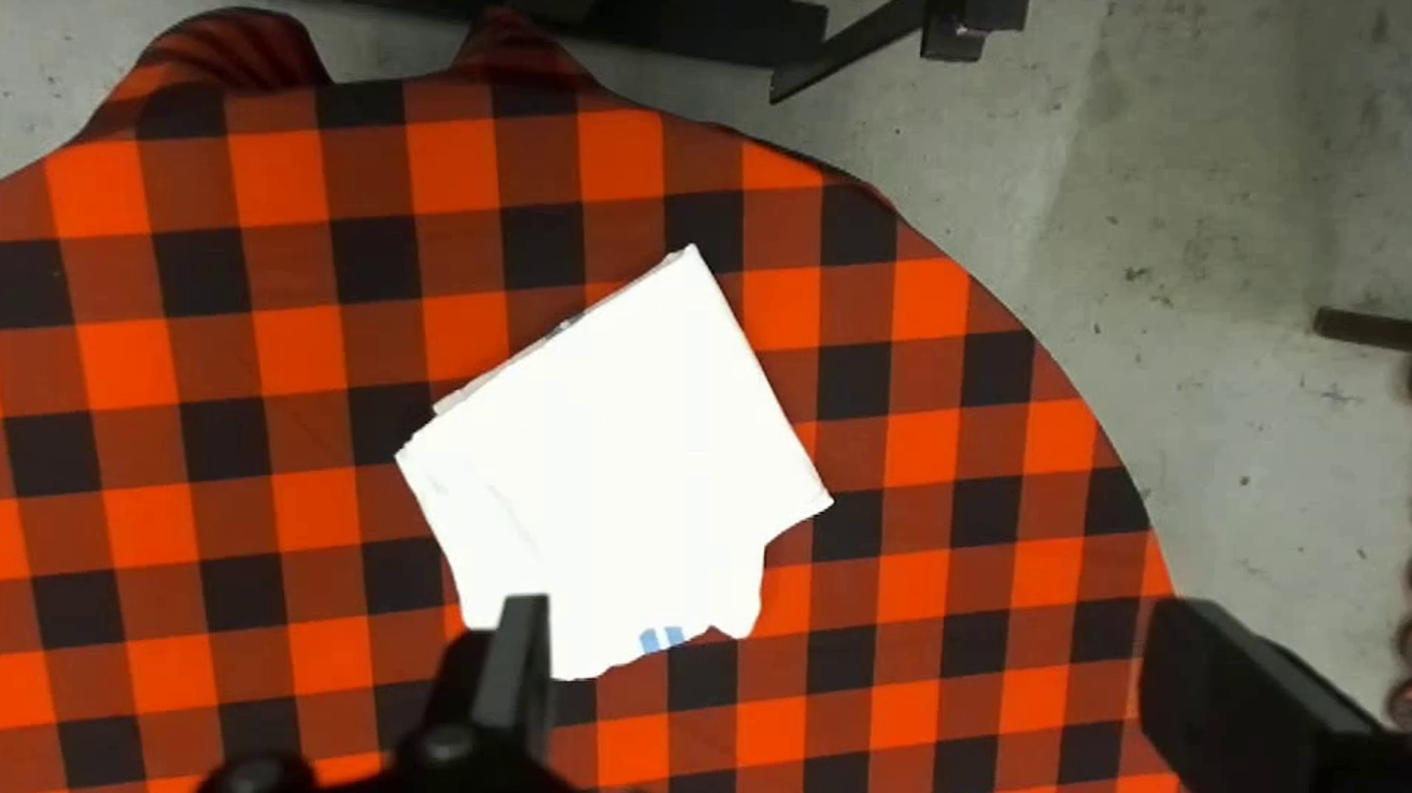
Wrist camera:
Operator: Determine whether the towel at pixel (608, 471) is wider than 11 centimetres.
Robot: yes
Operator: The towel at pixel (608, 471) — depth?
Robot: Roughly 0.568 metres.
